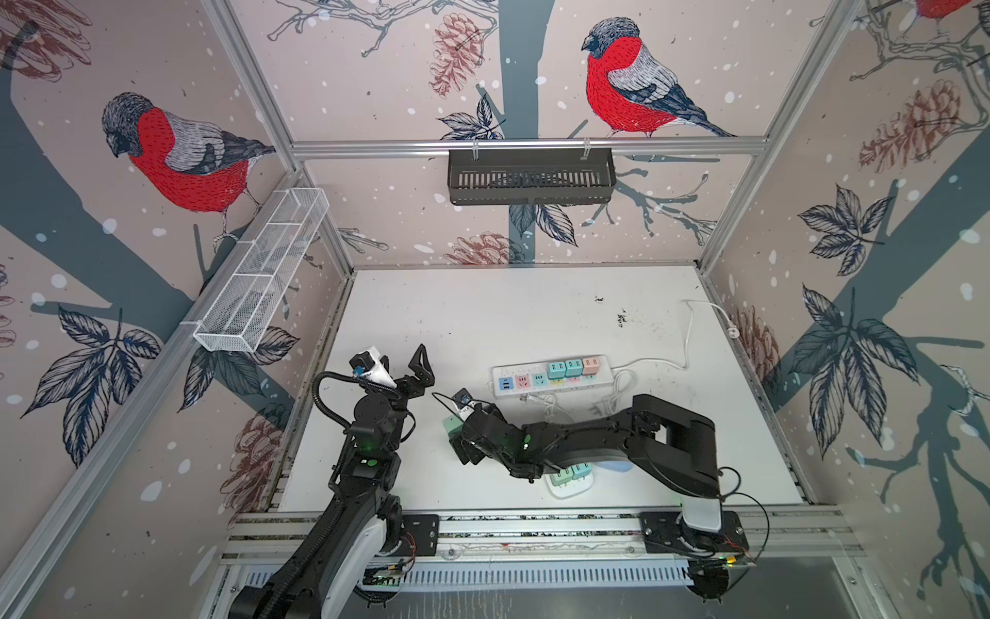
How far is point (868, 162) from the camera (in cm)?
66.8
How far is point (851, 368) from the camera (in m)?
0.719
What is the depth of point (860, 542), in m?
0.738
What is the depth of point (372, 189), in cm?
107.0
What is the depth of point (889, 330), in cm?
63.9
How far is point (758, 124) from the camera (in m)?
0.917
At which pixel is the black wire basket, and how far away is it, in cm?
(477, 177), 95.6 cm
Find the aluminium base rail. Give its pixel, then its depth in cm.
(497, 532), 76.5 cm
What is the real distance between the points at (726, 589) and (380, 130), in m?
1.221
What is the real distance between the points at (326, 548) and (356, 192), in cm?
87.9
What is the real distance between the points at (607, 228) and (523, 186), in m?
0.306
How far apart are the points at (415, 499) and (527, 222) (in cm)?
79.9
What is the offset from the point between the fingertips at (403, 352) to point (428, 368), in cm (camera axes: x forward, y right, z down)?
-4.4, 6.3, 2.6
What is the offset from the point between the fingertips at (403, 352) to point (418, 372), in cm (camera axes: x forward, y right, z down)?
-8.1, 5.1, 2.8
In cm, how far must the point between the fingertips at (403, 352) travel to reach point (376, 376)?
10.8
